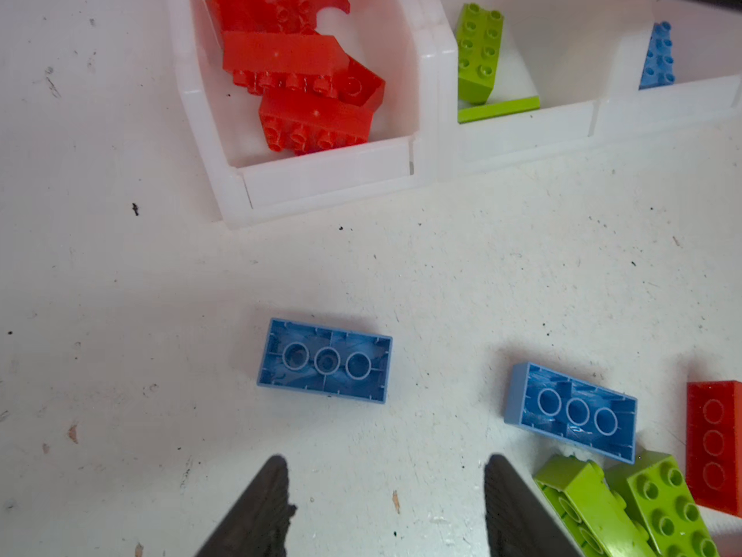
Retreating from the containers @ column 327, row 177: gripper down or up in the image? down
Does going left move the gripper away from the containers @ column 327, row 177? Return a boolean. false
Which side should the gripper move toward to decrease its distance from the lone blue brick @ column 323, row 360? left
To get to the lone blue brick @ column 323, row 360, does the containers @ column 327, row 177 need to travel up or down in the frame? down
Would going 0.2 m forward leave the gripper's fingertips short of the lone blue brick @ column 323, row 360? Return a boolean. false
